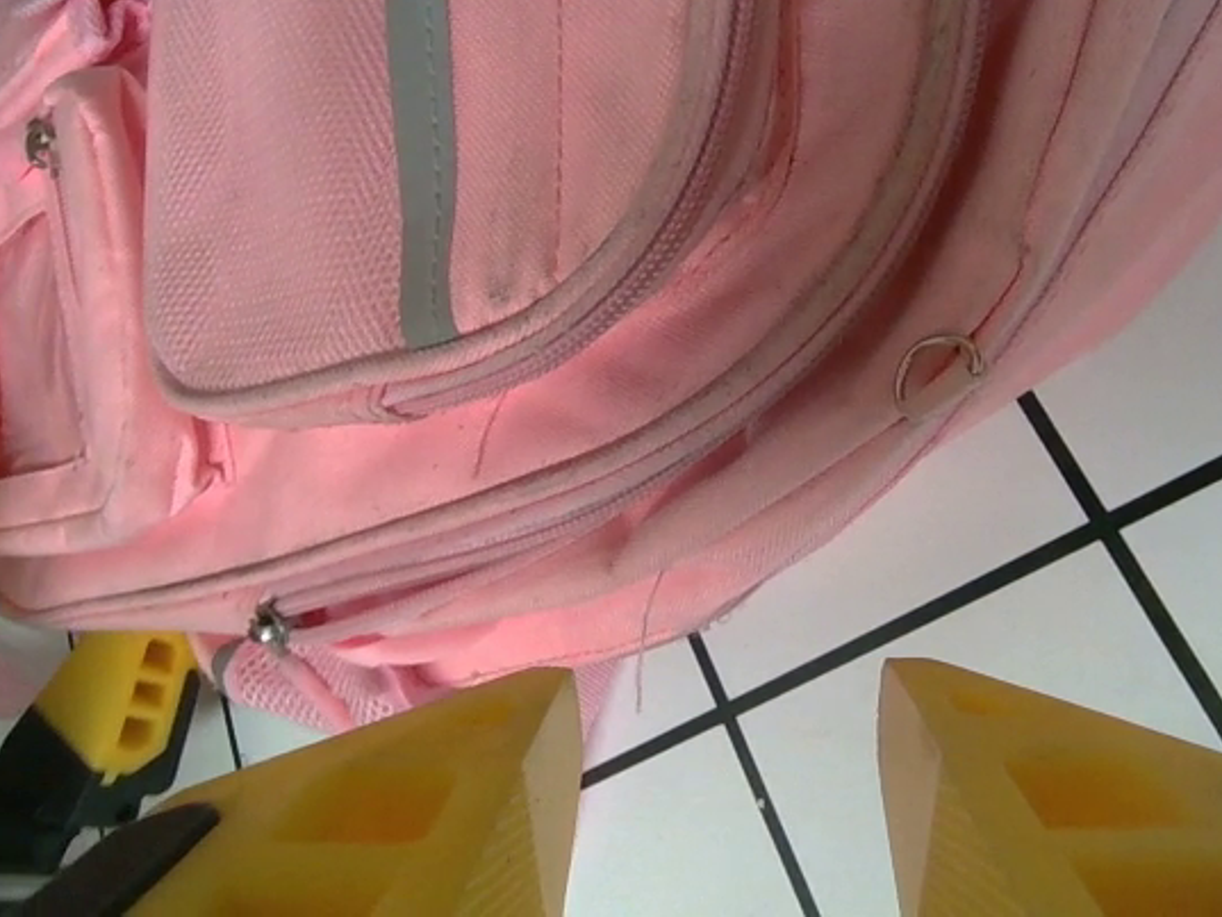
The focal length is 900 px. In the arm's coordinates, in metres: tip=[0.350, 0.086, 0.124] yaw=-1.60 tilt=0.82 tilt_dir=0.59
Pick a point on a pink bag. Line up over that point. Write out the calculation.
Pink bag: at (417, 126)
Going straight down, the gripper lands at: (1013, 622)
Gap right in the image ~ -0.059 m
Gap up in the image ~ 0.083 m
Image right, in the arm's axes = (cos(yaw), sin(yaw)) = (cos(-1.60), sin(-1.60)) = (-0.029, -1.000)
Image up, in the arm's axes = (-sin(yaw), cos(yaw)) = (1.000, -0.029)
Move = gap right * image right + gap up * image up = -0.059 * (-0.029, -1.000) + 0.083 * (1.000, -0.029) = (0.085, 0.057) m
Goal = tip + move = (0.350, 0.086) + (0.085, 0.057) = (0.435, 0.143) m
Distance to move = sqrt(0.085**2 + 0.057**2) = 0.102 m
Lined up to begin with (within 0.02 m)? 0.102 >= 0.02, so no
